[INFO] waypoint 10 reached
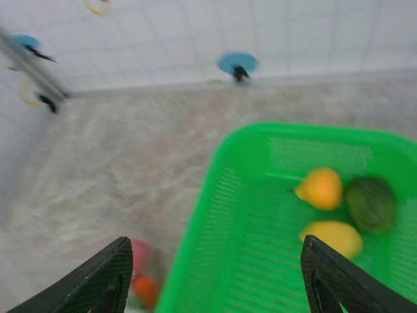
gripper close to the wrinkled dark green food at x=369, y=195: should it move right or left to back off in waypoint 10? left
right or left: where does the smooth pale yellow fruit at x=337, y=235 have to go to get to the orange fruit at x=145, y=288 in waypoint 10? left
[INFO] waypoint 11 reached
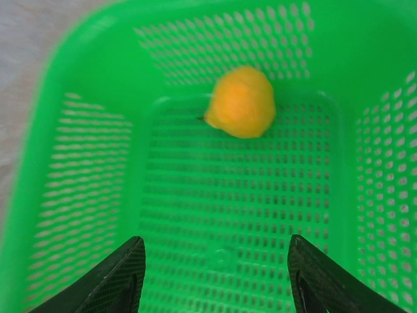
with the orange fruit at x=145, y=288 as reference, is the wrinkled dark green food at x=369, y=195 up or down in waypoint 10 up
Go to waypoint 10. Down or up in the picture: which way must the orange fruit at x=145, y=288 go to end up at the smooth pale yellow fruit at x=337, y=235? up
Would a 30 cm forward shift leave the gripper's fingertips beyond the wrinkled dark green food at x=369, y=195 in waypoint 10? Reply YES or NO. YES
